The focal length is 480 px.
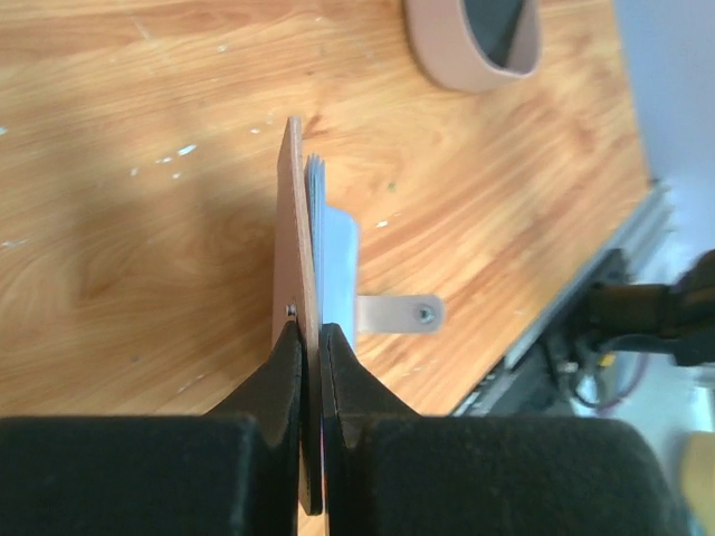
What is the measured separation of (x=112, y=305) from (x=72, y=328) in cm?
1.7

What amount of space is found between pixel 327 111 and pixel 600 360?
374 mm

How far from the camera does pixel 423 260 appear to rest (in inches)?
12.48

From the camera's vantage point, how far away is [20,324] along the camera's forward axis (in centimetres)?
16.0

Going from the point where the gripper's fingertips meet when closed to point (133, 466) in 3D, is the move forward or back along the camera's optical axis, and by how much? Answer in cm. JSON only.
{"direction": "back", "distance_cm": 11.7}

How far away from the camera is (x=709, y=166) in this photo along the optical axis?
649 mm

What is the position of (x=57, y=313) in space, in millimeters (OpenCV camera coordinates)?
(-111, 17, 169)

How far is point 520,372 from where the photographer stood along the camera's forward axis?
394 mm

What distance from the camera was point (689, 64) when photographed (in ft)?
2.00

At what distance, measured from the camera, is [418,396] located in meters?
0.31

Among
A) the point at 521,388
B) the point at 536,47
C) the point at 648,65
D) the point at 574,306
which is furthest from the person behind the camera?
the point at 648,65

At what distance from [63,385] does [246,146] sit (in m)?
0.13

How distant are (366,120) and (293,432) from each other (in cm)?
24.2

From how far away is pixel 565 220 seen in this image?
1.518ft

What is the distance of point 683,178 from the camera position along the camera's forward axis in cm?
67.2

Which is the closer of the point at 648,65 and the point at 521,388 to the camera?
the point at 521,388

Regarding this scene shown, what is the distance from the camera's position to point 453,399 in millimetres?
331

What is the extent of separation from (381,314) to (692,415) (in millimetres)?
660

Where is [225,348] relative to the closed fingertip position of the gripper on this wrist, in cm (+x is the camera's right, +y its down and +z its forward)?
(-4.8, 1.7, 6.7)

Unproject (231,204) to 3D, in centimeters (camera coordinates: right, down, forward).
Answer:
(-5.9, -2.9, 22.2)

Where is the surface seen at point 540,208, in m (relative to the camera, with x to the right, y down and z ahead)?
(0.156, -0.052, 0.429)

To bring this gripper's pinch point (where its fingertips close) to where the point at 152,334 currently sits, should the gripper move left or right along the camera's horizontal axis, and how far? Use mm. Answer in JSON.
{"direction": "left", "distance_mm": 72}

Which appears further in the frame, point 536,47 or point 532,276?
point 532,276

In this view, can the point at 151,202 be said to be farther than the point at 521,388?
No

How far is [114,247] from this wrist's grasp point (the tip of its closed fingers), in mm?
96

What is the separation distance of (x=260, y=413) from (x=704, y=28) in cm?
72.1

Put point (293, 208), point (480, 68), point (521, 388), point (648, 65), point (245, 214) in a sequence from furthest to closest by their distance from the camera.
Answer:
point (648, 65), point (521, 388), point (480, 68), point (245, 214), point (293, 208)
